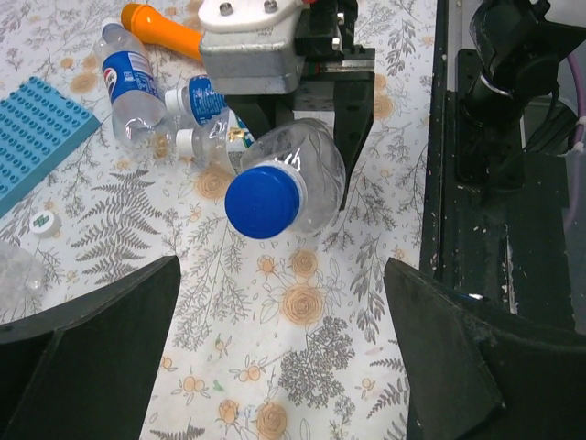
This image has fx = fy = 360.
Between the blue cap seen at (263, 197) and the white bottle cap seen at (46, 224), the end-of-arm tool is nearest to the blue cap.
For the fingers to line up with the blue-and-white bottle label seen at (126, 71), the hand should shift 19 centimetres left.
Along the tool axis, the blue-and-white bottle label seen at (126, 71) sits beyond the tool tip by 32 centimetres.
